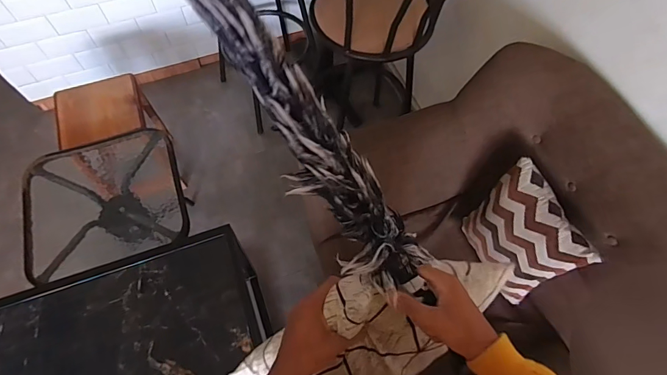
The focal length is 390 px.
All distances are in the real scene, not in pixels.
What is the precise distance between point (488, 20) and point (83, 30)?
1.579 metres

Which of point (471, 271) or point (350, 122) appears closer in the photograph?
point (471, 271)

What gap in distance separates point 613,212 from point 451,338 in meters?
0.645

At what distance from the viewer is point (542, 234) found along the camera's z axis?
90.8 centimetres

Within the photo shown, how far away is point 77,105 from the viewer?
4.403 feet

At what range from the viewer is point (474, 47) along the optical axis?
1364 millimetres

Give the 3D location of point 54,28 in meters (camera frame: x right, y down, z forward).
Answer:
(-1.120, -0.637, 1.568)

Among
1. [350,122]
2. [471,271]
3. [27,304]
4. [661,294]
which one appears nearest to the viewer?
[471,271]

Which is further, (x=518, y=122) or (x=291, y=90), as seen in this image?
(x=518, y=122)

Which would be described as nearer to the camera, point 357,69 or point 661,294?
point 661,294

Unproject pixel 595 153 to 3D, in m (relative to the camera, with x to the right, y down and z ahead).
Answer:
(0.578, -0.075, 0.861)

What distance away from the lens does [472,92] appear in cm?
104.7

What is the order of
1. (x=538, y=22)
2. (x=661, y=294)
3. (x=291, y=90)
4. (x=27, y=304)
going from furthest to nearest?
1. (x=538, y=22)
2. (x=27, y=304)
3. (x=661, y=294)
4. (x=291, y=90)

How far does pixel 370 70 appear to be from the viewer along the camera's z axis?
1909 millimetres

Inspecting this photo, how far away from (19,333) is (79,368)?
0.181 metres

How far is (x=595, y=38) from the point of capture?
972 mm

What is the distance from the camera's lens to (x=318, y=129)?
15.43 inches

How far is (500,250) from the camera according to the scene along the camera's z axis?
1.018 metres

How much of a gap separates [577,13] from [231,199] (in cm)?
136.9

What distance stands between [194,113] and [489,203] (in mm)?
1494

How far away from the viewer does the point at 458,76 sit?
1.476 m

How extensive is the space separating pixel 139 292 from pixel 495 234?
944 millimetres

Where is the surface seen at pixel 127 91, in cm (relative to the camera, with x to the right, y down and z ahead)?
(-71.9, -33.8, 136.6)
